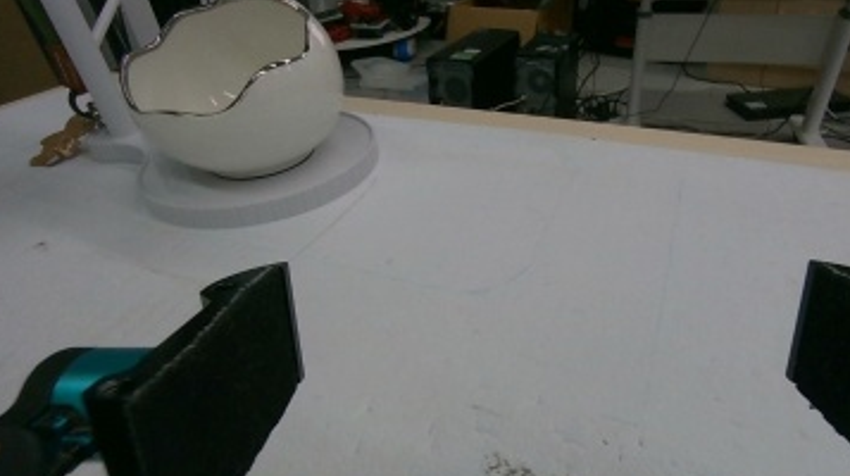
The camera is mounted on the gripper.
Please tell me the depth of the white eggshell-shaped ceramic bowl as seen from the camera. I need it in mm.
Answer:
about 371 mm
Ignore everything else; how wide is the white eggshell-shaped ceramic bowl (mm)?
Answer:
about 126 mm
